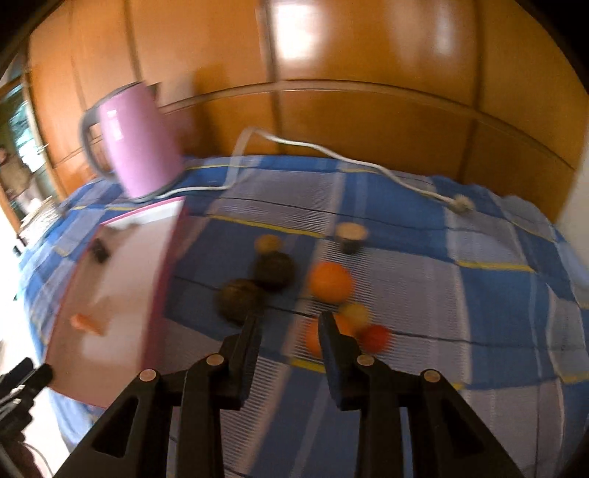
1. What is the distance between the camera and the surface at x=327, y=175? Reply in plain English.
37.4 centimetres, roughly.
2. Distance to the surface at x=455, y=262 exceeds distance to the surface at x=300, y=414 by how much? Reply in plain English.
By about 8.8 centimetres.
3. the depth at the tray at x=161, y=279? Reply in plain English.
I'd say 21.5 centimetres.
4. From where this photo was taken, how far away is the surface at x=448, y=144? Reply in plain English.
Somewhere near 32.4 centimetres.
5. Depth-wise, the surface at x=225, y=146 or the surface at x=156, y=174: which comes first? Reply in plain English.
It's the surface at x=156, y=174.
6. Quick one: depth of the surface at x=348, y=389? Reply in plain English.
Close to 6.6 centimetres.
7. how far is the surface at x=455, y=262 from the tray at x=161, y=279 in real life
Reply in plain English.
Around 35.0 centimetres, point to point.
